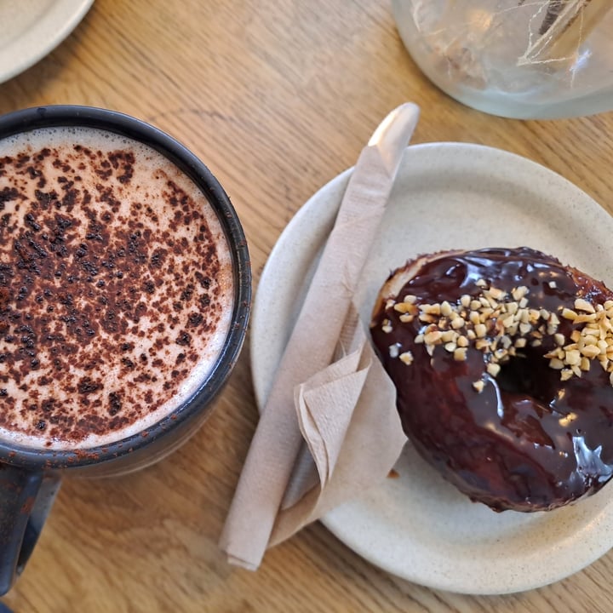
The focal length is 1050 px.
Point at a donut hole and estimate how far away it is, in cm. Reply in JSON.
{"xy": [526, 378], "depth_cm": 46.1}
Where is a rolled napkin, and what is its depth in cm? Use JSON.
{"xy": [325, 382], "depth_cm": 42.2}
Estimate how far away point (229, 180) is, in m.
0.47
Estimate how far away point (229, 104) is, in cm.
47.2
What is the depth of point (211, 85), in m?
0.47
